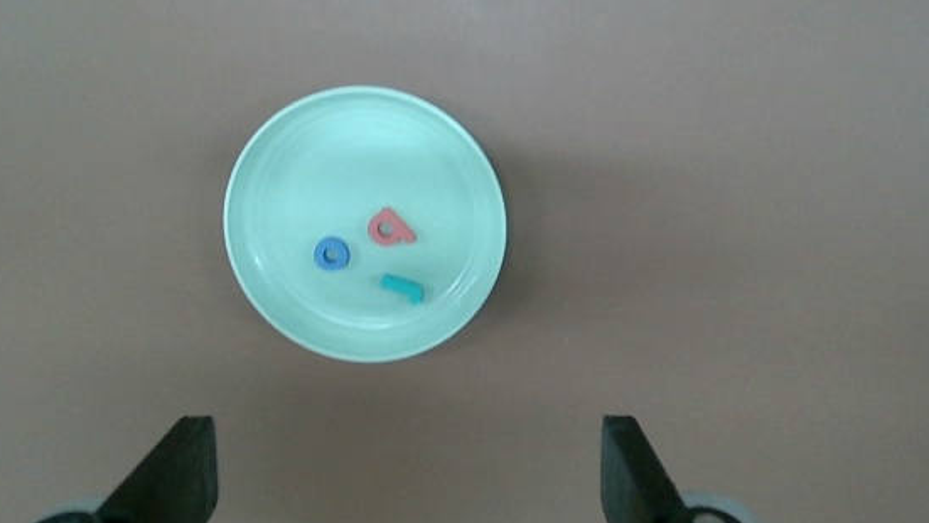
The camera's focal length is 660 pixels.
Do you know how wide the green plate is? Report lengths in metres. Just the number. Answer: 0.198
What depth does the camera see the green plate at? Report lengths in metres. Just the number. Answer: 0.470
